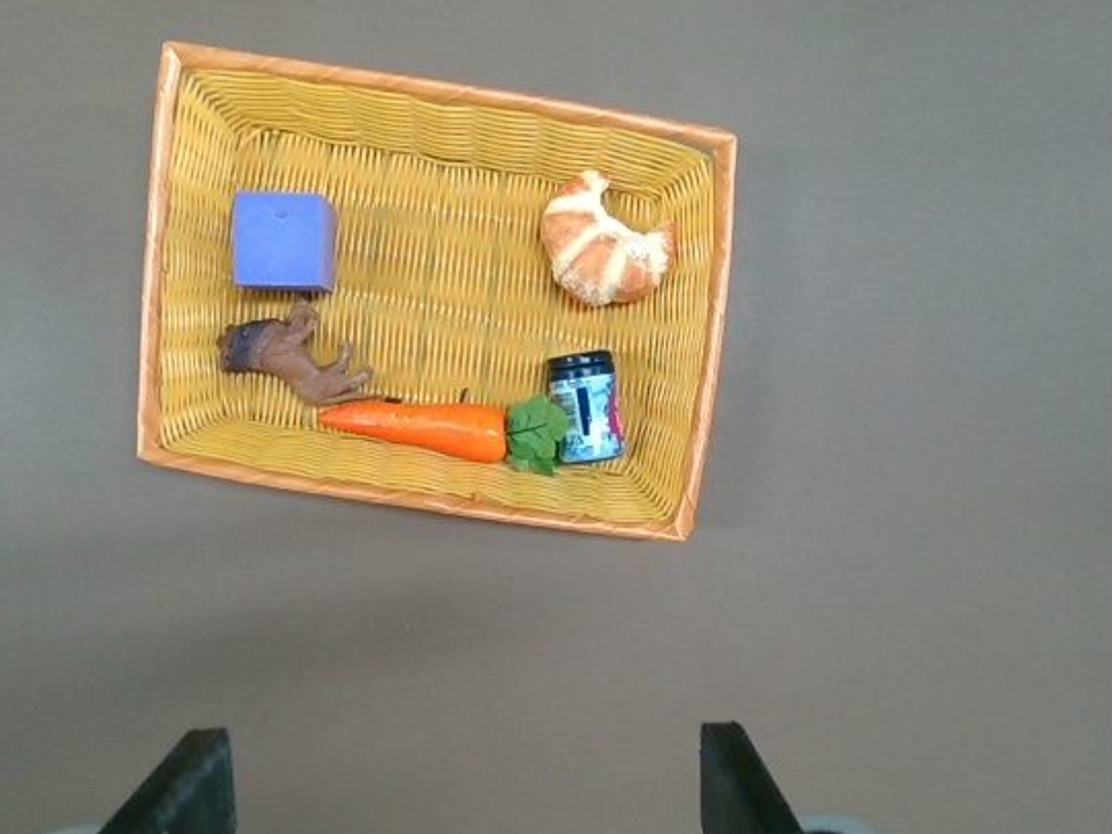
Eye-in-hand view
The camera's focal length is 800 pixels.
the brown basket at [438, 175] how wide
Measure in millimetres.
About 395 millimetres.
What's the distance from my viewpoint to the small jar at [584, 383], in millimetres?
About 570 millimetres.
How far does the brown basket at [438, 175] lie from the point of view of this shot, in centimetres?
About 59.9 centimetres.
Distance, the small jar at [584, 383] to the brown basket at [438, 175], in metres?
About 0.194 metres.
